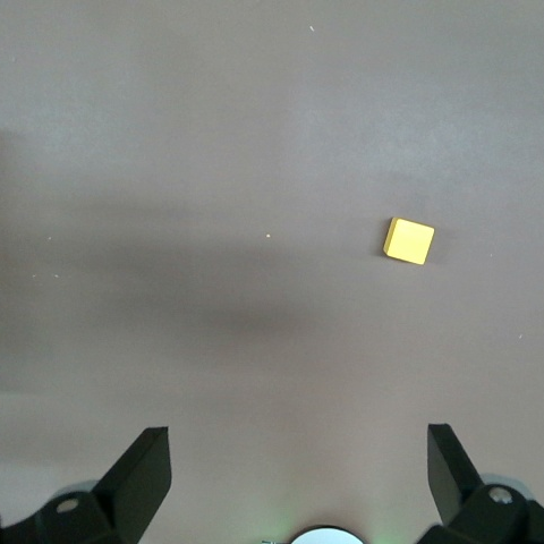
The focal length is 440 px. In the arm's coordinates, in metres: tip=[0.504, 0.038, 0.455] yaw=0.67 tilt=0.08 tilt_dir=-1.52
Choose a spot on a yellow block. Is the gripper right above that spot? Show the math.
Yellow block: pixel (409, 238)
Going straight down, the gripper lands at: (332, 256)
Offset right in the image ≈ 0.102 m
Offset up in the image ≈ 0.029 m
Image right, in the arm's axes = (cos(yaw), sin(yaw)) = (cos(0.67), sin(0.67)) = (0.784, 0.621)
Image up, in the arm's axes = (-sin(yaw), cos(yaw)) = (-0.621, 0.784)
Move = offset right × image right + offset up × image up = 0.102 × (0.784, 0.621) + 0.029 × (-0.621, 0.784) = (0.062, 0.086) m
New position = tip + move = (0.504, 0.038) + (0.062, 0.086) = (0.566, 0.124) m
Length of the move = √(0.062² + 0.086²) = 0.106 m
Lined up (within 0.02 m)? 0.106 ≥ 0.02, so no
